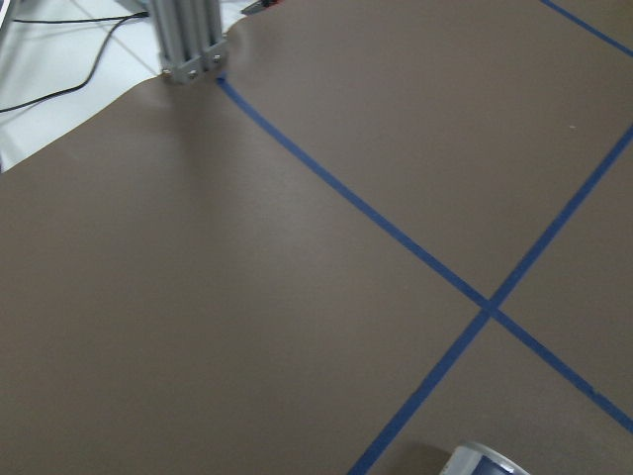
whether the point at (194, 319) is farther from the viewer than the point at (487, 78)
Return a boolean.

False

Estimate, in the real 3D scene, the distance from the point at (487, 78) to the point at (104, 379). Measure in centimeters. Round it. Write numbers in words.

Forty-nine centimetres.

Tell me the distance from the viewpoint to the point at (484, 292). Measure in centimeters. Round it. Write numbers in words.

Forty-one centimetres.

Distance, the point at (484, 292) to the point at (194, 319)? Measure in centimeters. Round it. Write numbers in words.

Twenty-five centimetres.

